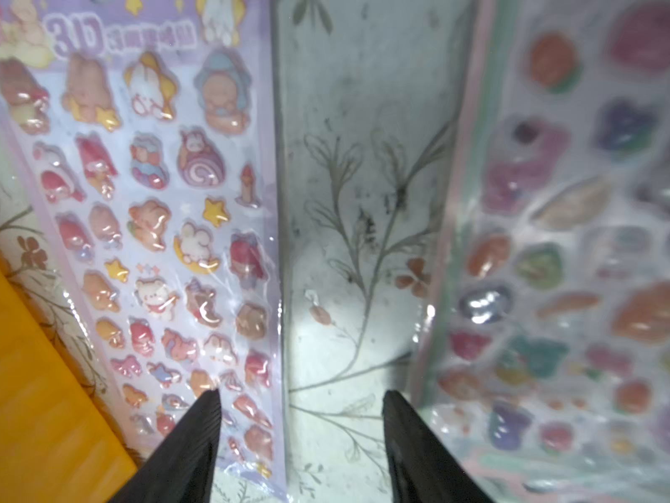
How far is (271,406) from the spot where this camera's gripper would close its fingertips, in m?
0.032

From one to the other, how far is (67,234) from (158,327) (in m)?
0.049

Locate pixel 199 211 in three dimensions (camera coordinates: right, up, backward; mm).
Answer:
(-44, 12, -86)

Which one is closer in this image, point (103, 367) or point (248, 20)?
point (248, 20)

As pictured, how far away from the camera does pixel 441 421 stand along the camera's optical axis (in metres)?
0.107

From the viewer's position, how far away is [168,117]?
0.076m

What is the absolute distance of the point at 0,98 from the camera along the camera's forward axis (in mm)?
80

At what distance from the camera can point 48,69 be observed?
7.4 centimetres

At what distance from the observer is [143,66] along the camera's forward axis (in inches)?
2.79

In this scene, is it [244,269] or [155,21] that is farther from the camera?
[244,269]

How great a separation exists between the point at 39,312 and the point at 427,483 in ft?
0.567

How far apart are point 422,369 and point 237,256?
0.071m

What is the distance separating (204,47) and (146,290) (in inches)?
3.29

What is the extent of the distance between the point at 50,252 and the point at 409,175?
5.52 inches

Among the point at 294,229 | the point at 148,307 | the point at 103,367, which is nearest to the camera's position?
the point at 294,229

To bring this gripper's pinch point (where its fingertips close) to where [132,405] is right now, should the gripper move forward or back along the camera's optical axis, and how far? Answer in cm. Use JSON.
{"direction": "forward", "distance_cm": 4.2}

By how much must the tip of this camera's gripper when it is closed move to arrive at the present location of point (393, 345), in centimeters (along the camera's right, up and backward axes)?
(2.9, 2.0, -0.1)

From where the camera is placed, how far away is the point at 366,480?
12.9cm

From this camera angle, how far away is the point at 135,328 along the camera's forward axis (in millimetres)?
114

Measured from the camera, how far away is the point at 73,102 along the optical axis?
0.077 m

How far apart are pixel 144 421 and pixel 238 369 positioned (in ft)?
0.258

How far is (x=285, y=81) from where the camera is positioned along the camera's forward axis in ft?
0.224

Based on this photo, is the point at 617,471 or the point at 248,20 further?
the point at 617,471

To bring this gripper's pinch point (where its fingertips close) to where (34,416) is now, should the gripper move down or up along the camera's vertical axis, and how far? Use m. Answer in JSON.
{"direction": "down", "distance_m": 0.019}

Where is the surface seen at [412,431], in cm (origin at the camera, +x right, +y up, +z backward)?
(2.0, -4.5, -7.9)

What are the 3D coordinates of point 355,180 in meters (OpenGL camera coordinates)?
(0.005, 0.018, -0.076)

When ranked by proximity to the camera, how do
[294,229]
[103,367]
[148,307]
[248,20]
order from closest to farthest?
[248,20]
[294,229]
[148,307]
[103,367]
